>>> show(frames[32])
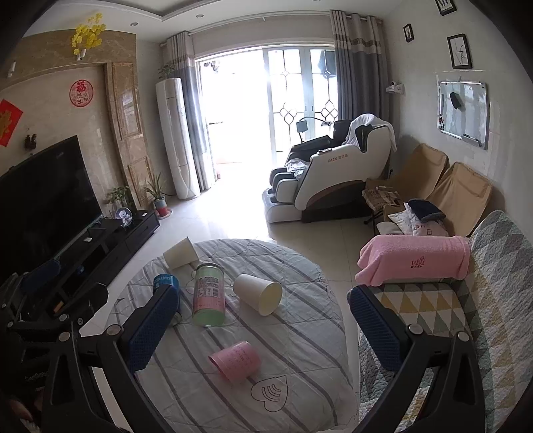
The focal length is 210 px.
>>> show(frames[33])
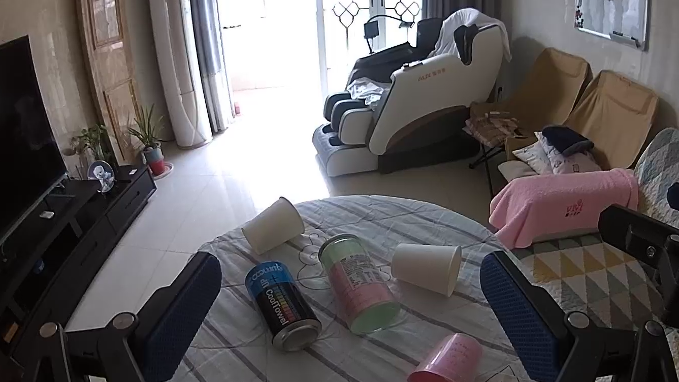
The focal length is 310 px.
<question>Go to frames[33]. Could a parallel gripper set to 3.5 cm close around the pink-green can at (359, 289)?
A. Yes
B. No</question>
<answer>B</answer>
